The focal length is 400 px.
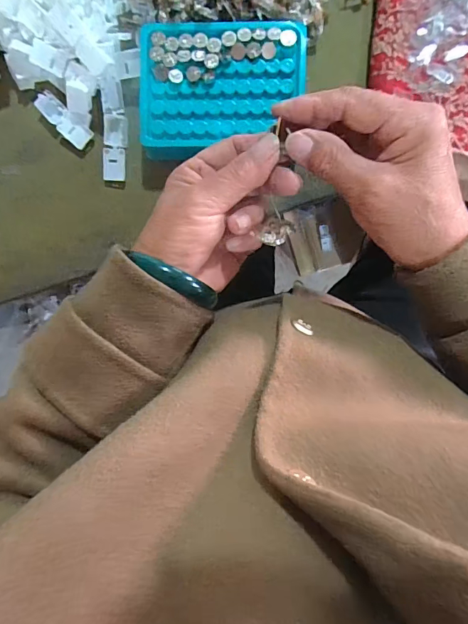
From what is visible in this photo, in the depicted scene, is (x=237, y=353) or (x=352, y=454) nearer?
(x=352, y=454)

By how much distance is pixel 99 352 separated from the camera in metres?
0.241

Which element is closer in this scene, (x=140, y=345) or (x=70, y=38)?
(x=140, y=345)

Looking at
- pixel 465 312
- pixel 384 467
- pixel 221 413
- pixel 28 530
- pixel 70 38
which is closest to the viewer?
pixel 28 530

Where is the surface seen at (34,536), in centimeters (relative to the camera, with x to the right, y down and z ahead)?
(-7.2, 8.1, 14.4)

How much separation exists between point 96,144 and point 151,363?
8.53 inches

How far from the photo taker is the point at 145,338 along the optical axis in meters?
0.249

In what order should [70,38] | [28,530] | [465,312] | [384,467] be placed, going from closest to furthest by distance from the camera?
[28,530]
[384,467]
[465,312]
[70,38]

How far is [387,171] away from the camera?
8.55 inches

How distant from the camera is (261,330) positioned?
0.254 m

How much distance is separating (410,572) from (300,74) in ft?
1.087

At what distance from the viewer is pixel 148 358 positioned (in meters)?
0.257

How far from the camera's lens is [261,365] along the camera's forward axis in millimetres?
228

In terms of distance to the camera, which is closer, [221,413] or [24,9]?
[221,413]

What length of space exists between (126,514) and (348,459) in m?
0.099

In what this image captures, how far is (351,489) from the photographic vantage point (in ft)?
0.571

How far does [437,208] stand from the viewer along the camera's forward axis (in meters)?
0.217

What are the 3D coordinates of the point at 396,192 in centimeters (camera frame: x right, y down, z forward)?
(8.7, -6.4, 21.6)

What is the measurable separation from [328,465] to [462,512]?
54 mm

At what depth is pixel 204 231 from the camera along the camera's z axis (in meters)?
0.241

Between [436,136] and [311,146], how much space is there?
0.065m

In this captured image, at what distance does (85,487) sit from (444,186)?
9.03 inches

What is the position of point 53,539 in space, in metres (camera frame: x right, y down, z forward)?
(-0.065, 0.082, 0.145)
